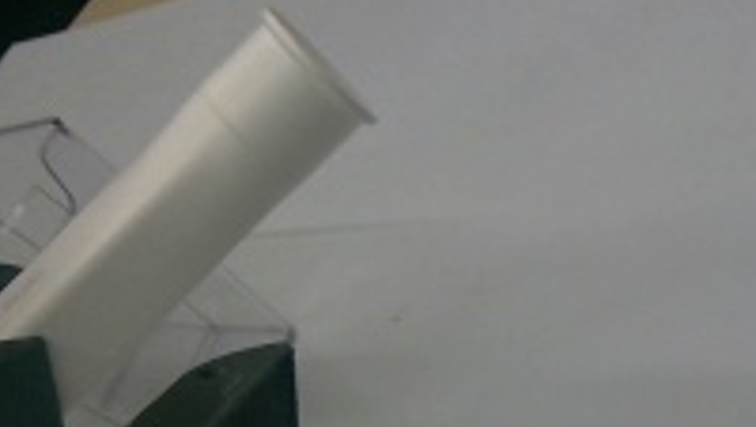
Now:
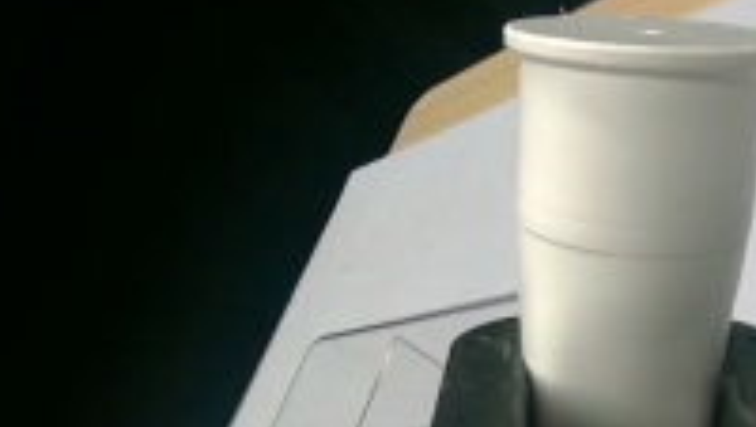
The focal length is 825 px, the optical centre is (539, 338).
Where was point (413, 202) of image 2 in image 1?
[63, 82]
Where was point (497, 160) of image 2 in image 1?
[148, 53]
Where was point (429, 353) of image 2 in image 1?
out of view
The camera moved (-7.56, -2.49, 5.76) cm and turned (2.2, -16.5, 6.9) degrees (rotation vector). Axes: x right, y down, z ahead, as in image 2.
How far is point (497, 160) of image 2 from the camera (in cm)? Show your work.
In image 1: (148, 53)
Lens distortion: small
With the camera's turn undone = (148, 53) rotated by (-2.2, 16.5, -6.9) degrees = (387, 142)
Parallax in x = 387 - 497 = -110 px
Pixels from centre = 387 - 539 = -152 px
Depth = (focal length × move right - pixels from centre × move ahead) / parallax = (825 × (-7.56) - (-152) × 5.76) / (-110) = (-6237 - (-875.52)) / (-110) = -5361.48 / (-110) = 48.7 cm
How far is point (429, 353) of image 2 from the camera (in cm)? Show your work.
In image 1: out of view, so can't triangulate
Depth ≈ 24.6 cm
